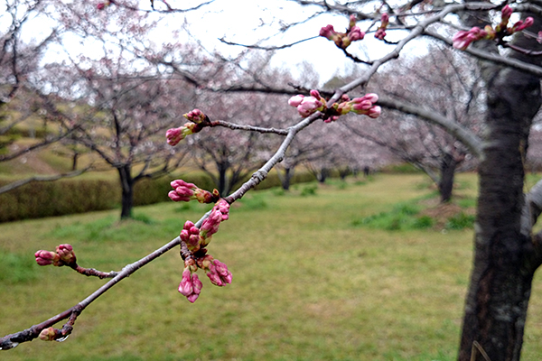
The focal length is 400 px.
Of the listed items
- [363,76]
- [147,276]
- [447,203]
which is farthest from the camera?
[447,203]

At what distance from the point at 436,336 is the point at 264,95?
10.8 meters

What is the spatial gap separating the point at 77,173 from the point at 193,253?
6.41 meters

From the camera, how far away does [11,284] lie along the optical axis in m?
6.05

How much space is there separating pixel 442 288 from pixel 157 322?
3.90 metres

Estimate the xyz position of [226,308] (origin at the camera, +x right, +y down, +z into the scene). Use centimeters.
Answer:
(-58, 165, 512)

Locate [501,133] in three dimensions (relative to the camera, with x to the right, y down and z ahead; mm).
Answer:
(1463, -301, 2523)

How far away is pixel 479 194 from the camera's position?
264 cm

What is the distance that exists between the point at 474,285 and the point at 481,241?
0.93 ft

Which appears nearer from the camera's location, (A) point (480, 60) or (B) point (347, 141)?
(A) point (480, 60)

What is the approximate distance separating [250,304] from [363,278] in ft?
6.43

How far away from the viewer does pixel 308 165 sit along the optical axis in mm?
28000

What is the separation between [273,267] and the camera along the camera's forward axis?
22.4ft

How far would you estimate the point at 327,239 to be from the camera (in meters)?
9.13

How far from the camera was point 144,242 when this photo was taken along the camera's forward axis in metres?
8.84

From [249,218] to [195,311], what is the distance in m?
7.42

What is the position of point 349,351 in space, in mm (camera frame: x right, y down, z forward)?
(774, 1696, 3943)

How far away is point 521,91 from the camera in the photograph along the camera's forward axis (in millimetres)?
2504

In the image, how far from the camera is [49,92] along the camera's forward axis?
6.49 m

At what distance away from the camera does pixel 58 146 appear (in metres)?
10.8

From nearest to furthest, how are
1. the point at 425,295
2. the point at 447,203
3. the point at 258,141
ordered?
the point at 425,295 → the point at 447,203 → the point at 258,141

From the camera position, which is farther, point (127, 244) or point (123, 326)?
point (127, 244)

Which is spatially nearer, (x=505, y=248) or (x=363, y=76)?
(x=363, y=76)
